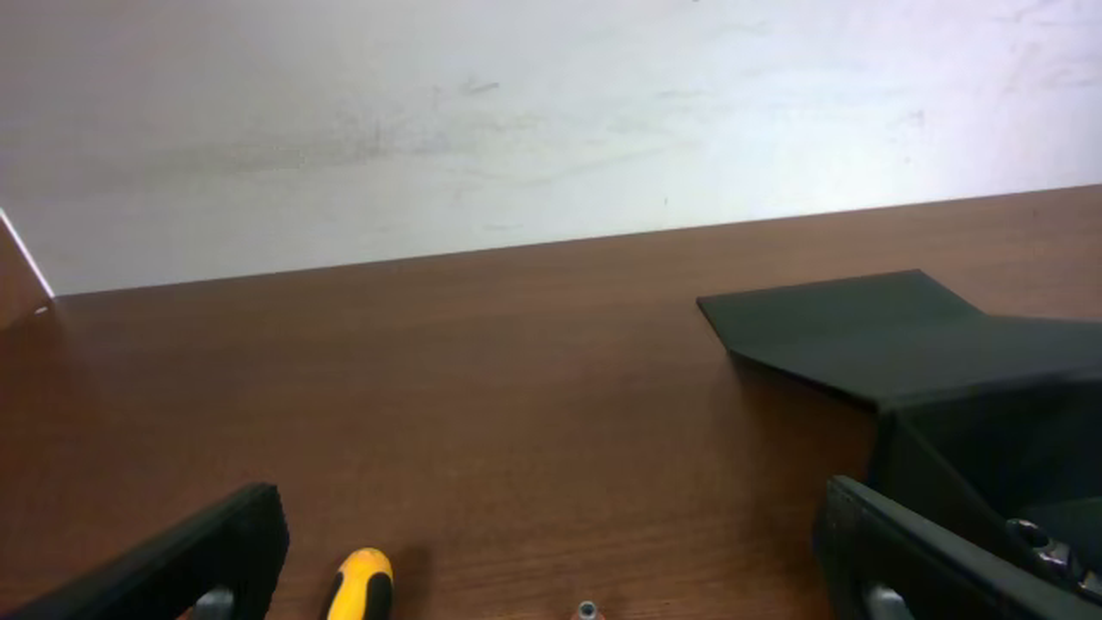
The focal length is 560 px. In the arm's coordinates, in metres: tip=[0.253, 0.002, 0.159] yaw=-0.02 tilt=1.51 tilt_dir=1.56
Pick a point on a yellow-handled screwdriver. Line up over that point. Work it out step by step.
Yellow-handled screwdriver: pixel (360, 584)
Going straight down, the gripper lands: below the picture
Gap right in the picture ~ -0.096 m
Gap up in the picture ~ 0.084 m
Picture right, in the arm's axes = (cos(yaw), sin(yaw)) = (cos(-0.02), sin(-0.02)) = (1.000, -0.020)
Picture up, in the arm's axes = (-sin(yaw), cos(yaw)) = (0.020, 1.000)
Move = gap right * picture right + gap up * picture up = -0.096 * (1.000, -0.020) + 0.084 * (0.020, 1.000) = (-0.094, 0.086) m
Goal = tip + move = (0.253, 0.002) + (-0.094, 0.086) = (0.159, 0.088) m
Distance to move = sqrt((-0.094)**2 + 0.086**2) = 0.127 m
Already lined up (within 0.02 m)? 0.127 >= 0.02, so no
